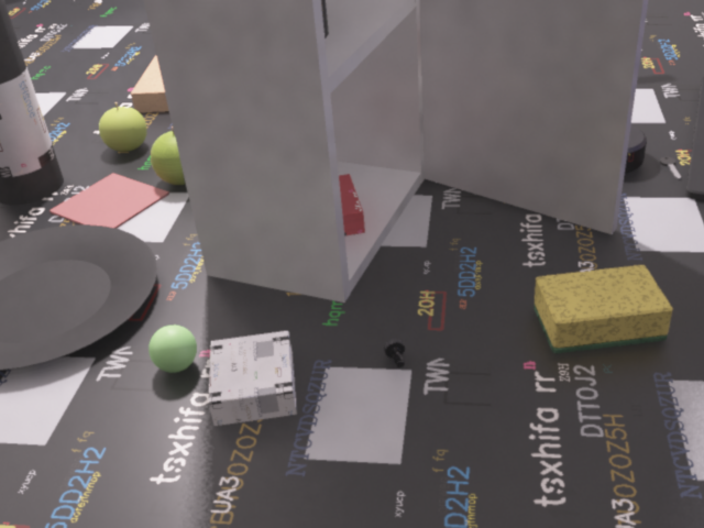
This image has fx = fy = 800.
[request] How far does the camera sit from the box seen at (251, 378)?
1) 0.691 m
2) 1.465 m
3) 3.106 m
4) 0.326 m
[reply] 1
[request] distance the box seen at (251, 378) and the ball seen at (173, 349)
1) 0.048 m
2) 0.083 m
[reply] 2
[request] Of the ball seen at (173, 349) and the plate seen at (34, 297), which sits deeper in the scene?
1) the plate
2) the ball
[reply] 1
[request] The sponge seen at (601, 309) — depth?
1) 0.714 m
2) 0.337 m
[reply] 1
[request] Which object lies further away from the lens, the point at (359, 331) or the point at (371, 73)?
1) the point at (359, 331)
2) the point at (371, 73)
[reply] 2
